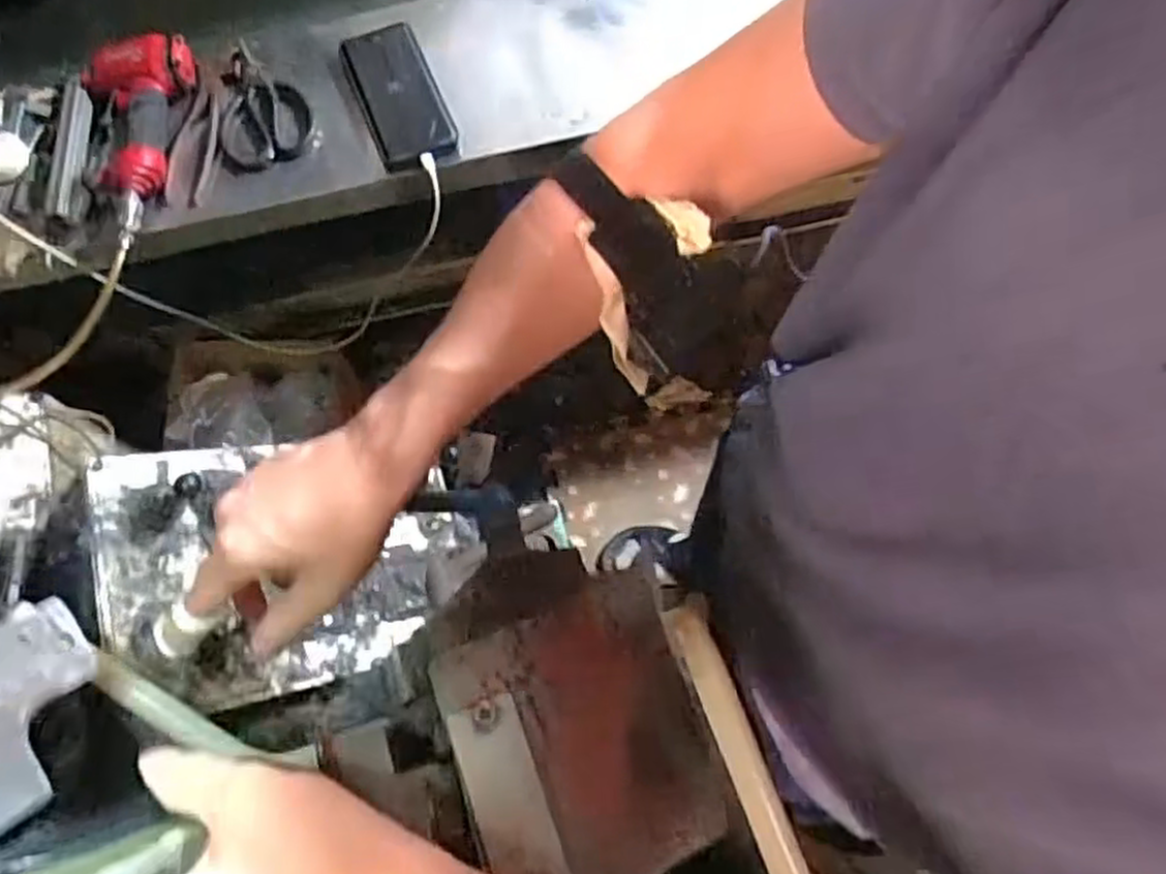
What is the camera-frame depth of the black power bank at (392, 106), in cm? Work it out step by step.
Opposite edges: (379, 28), (438, 165)
True size across the line of sight: about 15.8 cm
Size in the image = sqrt((438 - 379)^2 + (165 - 28)^2) = 149 px
Focal length: about 810 px
Depth = focal length * true size / size in the image = 810 * 15.8 / 149 = 85.9 cm
